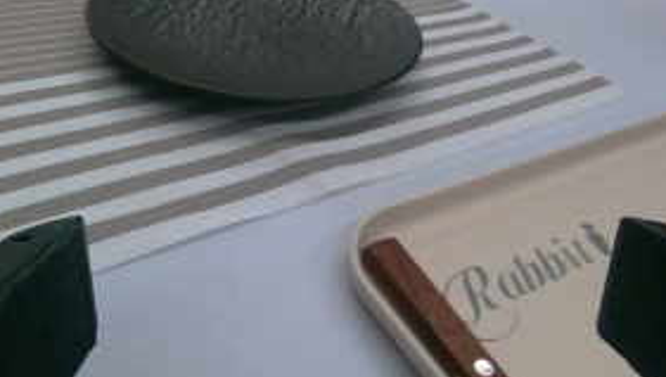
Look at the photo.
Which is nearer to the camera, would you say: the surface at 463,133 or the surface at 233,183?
The surface at 233,183 is closer to the camera.
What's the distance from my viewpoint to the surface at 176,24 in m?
0.328 m, roughly.
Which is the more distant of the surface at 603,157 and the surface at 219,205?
The surface at 603,157 sits farther back.
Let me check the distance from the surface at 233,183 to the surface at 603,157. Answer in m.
Just about 0.207 m.
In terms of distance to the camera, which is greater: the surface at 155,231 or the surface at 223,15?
The surface at 223,15, I'd say.
